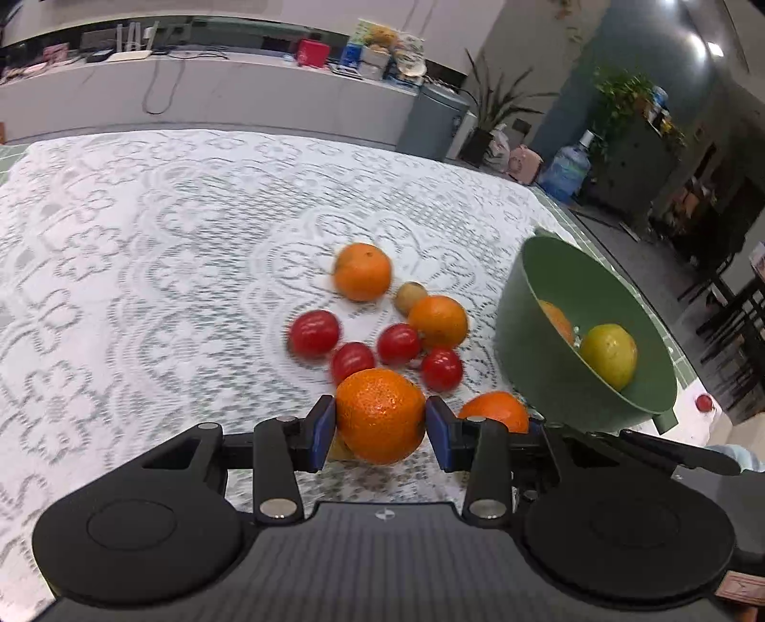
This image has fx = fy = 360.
Would you mind estimating how wide the orange @ (362, 271) is? A rough figure will do.
Answer:
44 mm.
I want the one farther from the camera, the green bowl @ (540, 363) or the grey bin @ (436, 115).
Answer:
The grey bin.
